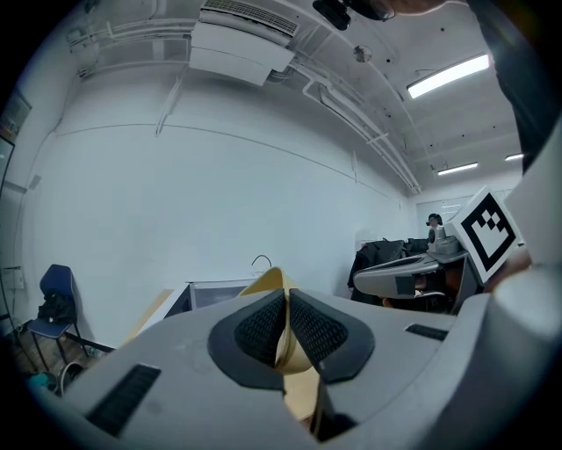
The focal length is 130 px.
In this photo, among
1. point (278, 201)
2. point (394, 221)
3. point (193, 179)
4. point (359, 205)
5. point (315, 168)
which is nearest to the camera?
point (193, 179)

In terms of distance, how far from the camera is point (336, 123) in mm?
1884

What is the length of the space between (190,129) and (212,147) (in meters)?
0.273

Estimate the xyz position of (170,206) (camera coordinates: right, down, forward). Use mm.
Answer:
(-812, -128, 795)

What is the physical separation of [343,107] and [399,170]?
2.193 m

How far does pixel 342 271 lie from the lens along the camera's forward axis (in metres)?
1.625

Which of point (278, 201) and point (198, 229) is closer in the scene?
point (198, 229)

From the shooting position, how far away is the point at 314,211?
144.7cm

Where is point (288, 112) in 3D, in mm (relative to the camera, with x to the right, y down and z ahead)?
(78, -1439, 1395)

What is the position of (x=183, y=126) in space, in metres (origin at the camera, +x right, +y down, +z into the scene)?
(-0.855, -0.857, 0.836)

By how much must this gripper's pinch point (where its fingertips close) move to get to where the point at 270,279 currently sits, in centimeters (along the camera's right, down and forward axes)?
(-2.2, 1.2, 4.0)

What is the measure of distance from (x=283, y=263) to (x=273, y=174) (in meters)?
0.852

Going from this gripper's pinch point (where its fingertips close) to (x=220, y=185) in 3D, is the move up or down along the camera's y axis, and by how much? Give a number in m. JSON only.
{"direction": "up", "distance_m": 0.373}

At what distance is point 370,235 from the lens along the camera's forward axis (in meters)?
1.665

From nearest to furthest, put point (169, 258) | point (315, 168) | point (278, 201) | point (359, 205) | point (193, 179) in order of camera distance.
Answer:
point (169, 258)
point (193, 179)
point (278, 201)
point (315, 168)
point (359, 205)

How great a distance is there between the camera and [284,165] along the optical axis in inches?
51.15

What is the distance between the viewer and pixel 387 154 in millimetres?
1894

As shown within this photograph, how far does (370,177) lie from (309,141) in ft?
5.031

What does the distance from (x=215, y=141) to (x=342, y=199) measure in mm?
1640

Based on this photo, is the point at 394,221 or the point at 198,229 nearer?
the point at 198,229

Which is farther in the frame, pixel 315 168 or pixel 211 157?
pixel 315 168

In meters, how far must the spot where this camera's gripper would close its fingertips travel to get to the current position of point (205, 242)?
0.990

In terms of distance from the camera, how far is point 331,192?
63.46 inches

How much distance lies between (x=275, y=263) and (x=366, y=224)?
171.8cm

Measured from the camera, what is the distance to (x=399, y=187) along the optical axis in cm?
330.7

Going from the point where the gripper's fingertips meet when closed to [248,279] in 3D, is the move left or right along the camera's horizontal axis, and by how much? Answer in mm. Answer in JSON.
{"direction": "left", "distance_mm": 150}

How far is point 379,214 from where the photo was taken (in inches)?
90.55
